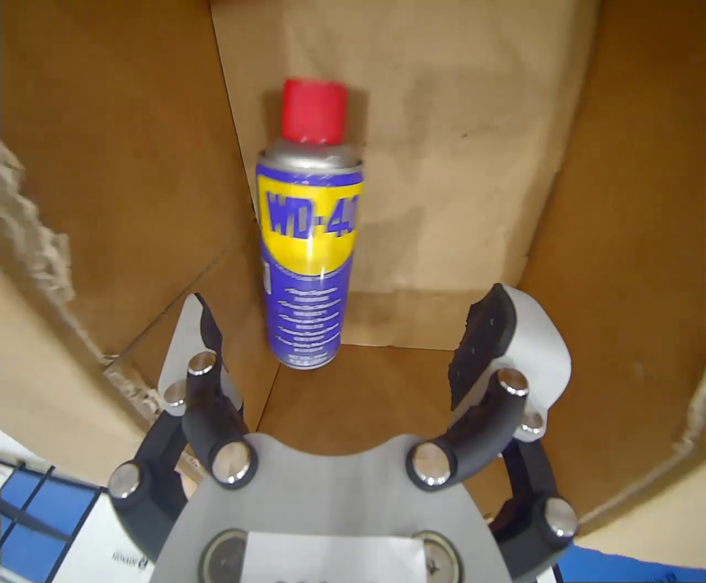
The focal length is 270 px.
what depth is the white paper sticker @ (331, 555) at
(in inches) 1.7
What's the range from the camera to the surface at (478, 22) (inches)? 5.1
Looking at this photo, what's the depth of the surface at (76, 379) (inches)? 3.5
